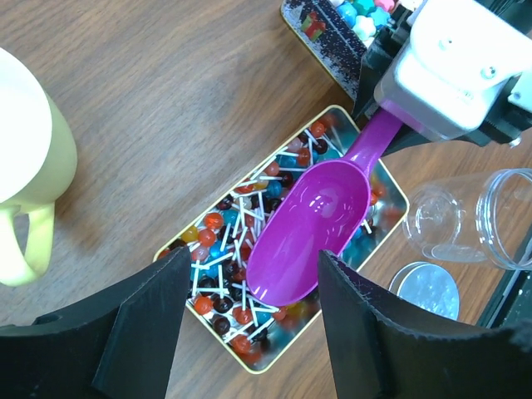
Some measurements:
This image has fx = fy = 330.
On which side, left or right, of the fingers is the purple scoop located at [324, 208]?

Right.

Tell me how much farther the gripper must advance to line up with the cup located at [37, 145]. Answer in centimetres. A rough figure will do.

4 centimetres.

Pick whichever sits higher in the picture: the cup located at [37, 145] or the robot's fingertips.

The cup located at [37, 145].

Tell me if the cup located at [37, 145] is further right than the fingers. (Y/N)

N.

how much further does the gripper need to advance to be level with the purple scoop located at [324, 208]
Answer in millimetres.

89 millimetres.

